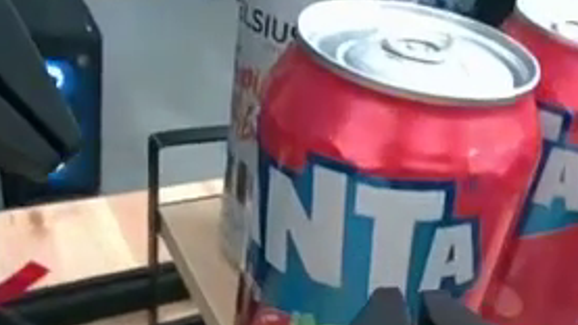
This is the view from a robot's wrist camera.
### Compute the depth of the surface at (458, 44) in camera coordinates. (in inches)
~6.0 in

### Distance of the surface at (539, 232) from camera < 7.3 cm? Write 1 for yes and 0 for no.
0

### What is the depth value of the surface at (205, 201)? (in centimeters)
~29.8 cm

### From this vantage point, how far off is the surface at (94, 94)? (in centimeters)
~175.2 cm

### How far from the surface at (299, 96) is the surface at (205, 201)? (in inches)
~6.5 in

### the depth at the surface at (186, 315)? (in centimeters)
~41.7 cm

